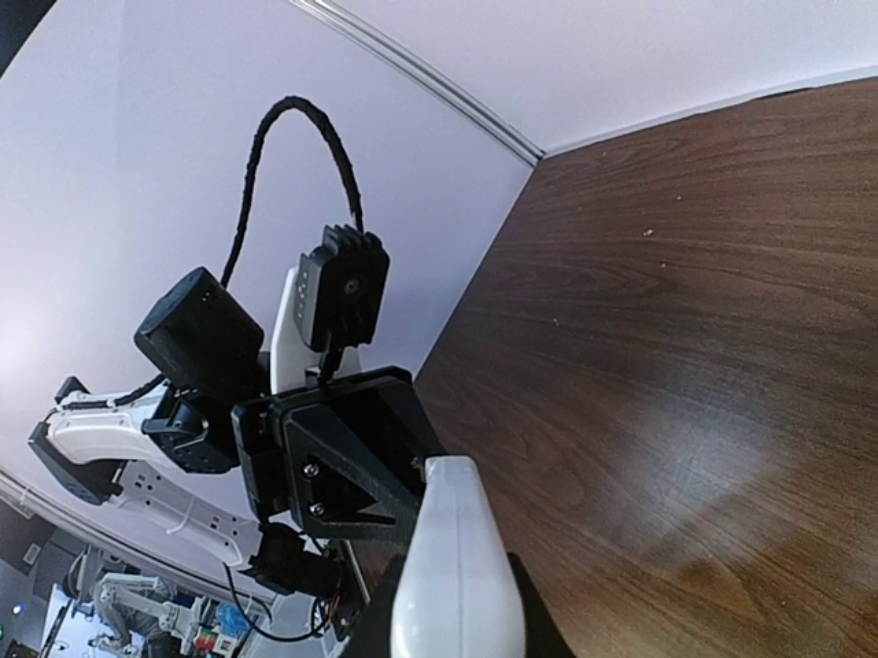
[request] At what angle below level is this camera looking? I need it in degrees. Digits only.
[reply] 21
